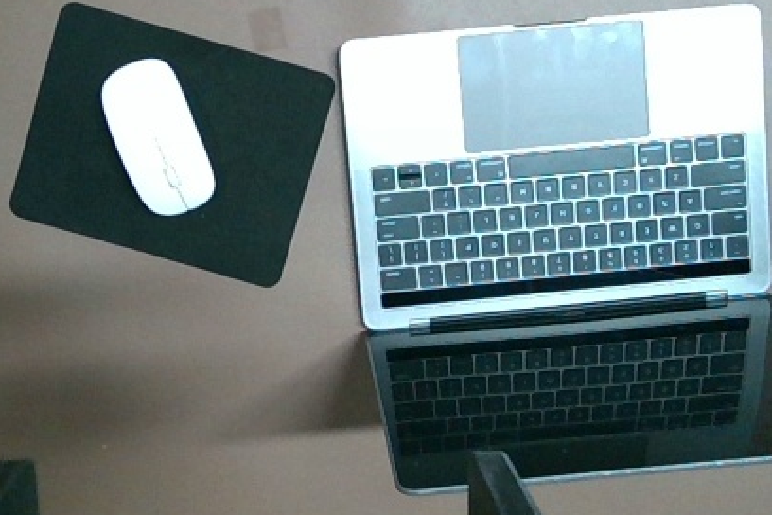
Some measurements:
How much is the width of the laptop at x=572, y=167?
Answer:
I'd estimate 8.3 inches.
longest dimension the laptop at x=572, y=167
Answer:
That's around 11.8 inches.
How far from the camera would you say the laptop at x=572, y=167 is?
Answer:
20.8 inches.
